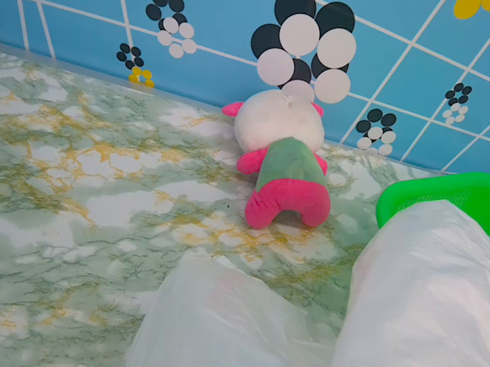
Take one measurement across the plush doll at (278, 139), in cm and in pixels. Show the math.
Physical size ≈ 16.0 cm
Edges: (268, 90), (294, 210)
Size in pixels = √((294 − 268)² + (210 − 90)²) = 123 px
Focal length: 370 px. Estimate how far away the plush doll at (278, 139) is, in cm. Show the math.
Depth = focal length × physical size / size in pixels = 370 × 16.0 / 123 = 48.1 cm
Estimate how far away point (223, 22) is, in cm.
50.5
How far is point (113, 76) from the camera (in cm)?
56.2
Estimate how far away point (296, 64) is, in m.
0.546
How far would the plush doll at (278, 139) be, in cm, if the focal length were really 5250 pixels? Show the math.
Depth = focal length × physical size / size in pixels = 5250 × 16.0 / 123 = 682.9 cm
